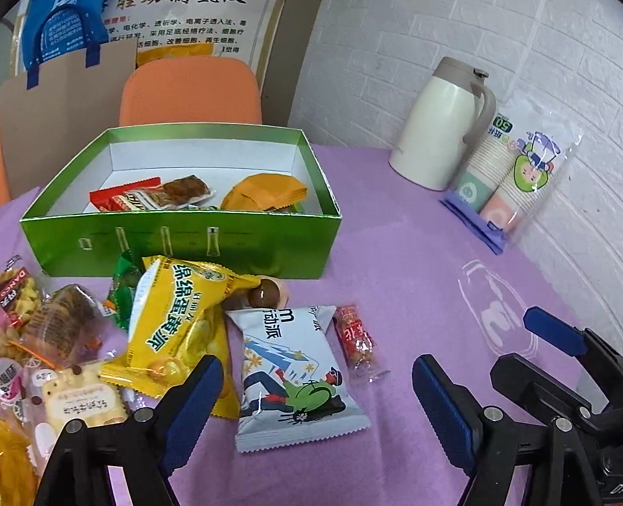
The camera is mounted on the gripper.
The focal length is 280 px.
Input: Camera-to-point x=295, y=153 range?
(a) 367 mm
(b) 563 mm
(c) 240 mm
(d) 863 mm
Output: a
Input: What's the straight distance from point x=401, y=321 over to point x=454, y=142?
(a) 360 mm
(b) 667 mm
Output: a
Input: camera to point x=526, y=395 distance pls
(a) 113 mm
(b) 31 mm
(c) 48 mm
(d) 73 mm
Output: d
